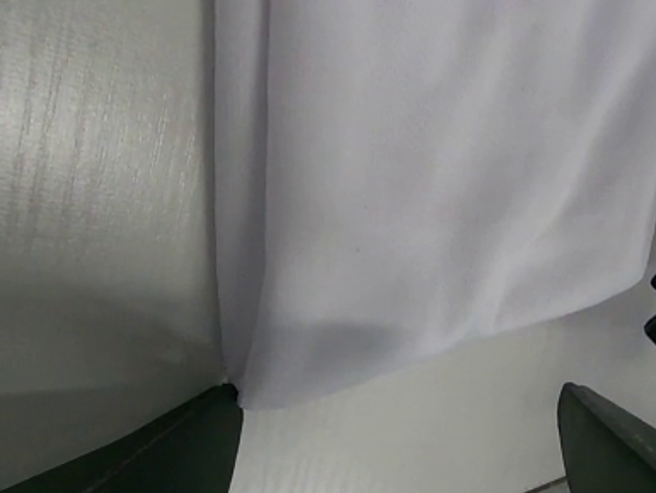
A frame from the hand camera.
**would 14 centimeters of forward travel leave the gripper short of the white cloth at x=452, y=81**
No.

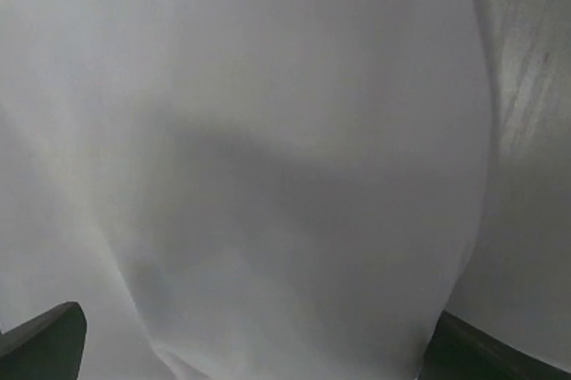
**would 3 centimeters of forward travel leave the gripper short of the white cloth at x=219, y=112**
Yes.

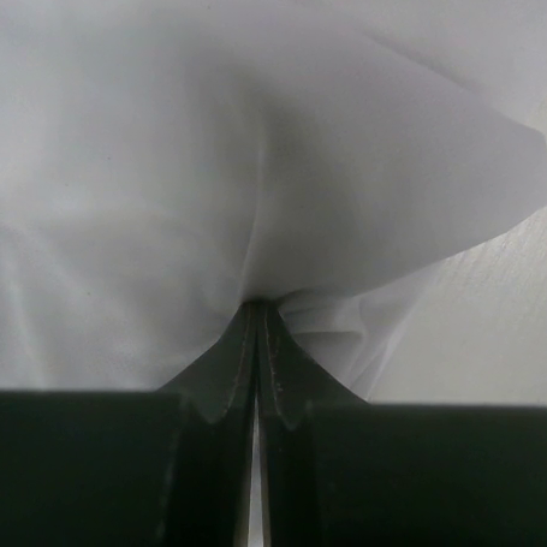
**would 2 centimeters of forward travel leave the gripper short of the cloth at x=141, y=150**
Yes.

